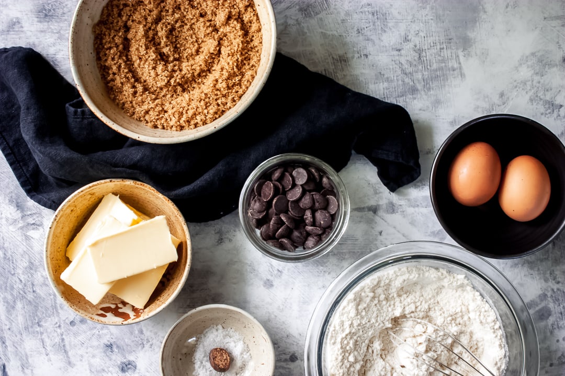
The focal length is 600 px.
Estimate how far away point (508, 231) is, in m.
0.534
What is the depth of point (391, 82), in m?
0.554
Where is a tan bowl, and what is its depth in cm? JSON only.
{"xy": [76, 221], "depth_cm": 53.4}
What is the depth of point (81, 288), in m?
0.506
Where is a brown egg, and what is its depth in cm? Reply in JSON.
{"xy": [524, 189], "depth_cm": 49.8}
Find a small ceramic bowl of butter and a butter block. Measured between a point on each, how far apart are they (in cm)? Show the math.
Small ceramic bowl of butter: at (117, 252), depth ≈ 50.2 cm
Butter block: at (133, 250), depth ≈ 50.4 cm
Difference across the image ≈ 1.3 cm
Depth difference = 50.4 - 50.2 = 0.2 cm
Straight-line distance = √(difference across the image² + depth difference²) = √(1.3² + 0.2²) = 1.3 cm
